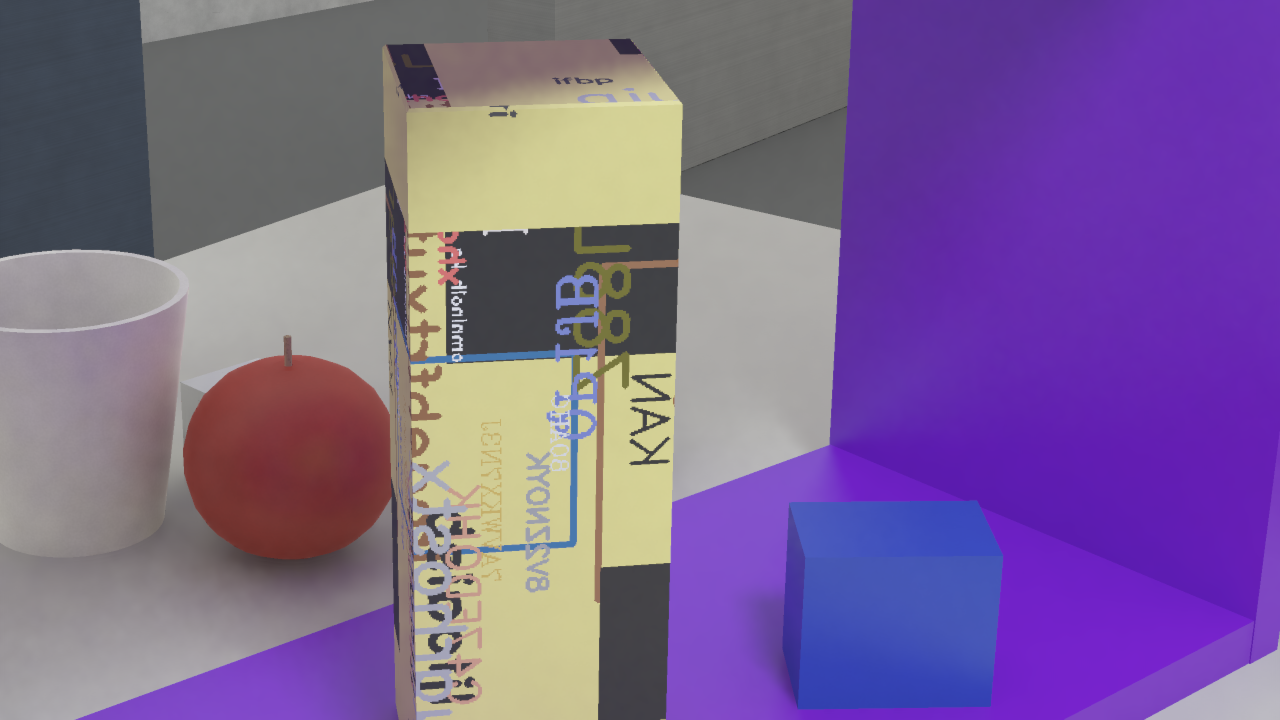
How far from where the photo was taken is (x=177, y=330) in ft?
2.57

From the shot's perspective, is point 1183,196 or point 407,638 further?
point 1183,196

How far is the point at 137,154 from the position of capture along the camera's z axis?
9.472 ft

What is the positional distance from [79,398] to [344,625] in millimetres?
123

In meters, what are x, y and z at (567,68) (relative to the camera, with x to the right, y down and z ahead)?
(-0.018, -0.072, 0.582)

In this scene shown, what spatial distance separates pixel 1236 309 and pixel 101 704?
0.36m

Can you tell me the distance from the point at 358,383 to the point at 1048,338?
22.7 centimetres

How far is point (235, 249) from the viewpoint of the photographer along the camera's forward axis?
109.4cm

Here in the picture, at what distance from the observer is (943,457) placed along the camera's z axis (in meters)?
0.81

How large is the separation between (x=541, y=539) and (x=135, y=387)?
232mm

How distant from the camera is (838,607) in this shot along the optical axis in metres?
0.66

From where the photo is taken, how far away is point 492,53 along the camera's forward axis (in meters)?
0.59

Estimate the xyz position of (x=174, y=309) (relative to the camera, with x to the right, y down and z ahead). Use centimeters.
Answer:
(-15.3, -1.7, 77.5)

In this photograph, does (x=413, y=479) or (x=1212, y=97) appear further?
(x=1212, y=97)

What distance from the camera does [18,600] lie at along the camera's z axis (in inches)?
29.88

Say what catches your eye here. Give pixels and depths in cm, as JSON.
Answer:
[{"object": "cup", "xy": [87, 398], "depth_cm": 76.2}, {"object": "box", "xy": [531, 377], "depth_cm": 57.3}]

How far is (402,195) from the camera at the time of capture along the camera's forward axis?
565mm

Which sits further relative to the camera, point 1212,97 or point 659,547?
point 1212,97
